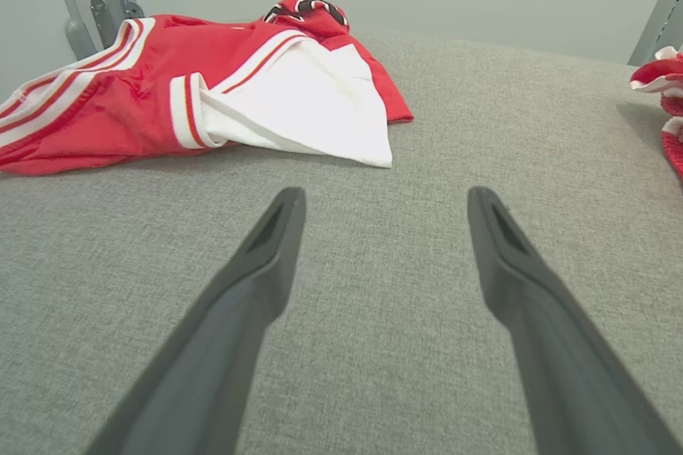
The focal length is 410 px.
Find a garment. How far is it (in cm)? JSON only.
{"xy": [197, 85], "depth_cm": 23.1}
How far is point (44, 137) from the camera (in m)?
0.248
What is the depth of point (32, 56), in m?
0.626
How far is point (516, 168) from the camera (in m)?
0.263
